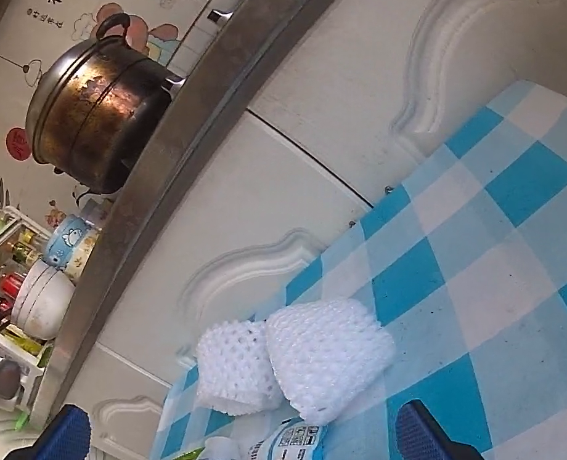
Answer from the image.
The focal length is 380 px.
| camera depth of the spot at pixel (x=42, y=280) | 0.535 m. |
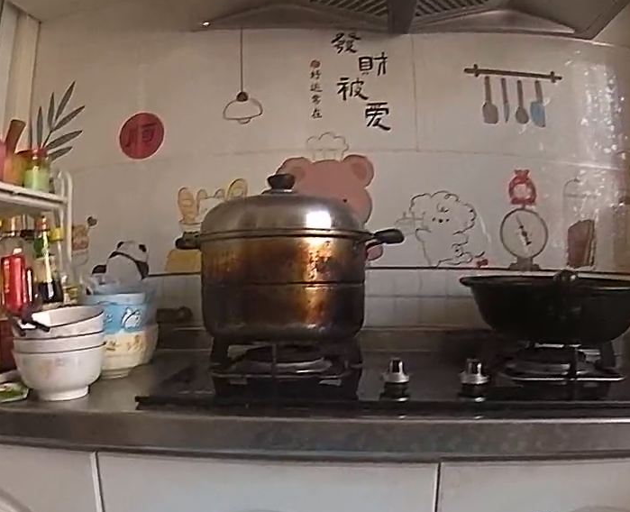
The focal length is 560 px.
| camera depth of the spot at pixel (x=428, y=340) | 1.060 m. |
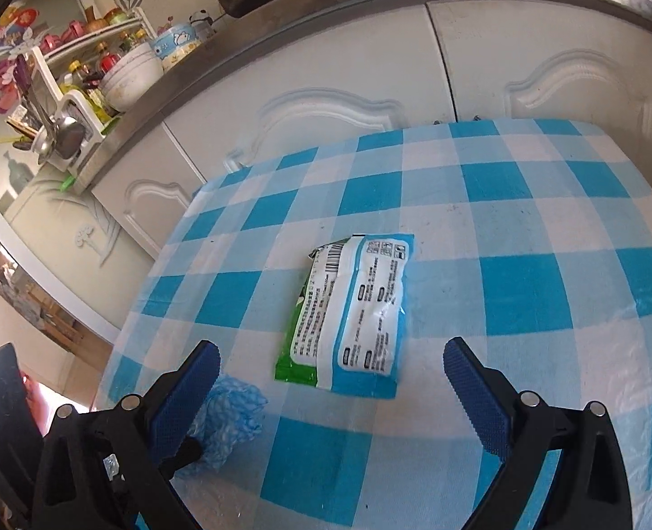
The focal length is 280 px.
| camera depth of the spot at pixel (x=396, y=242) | 0.184 m. |
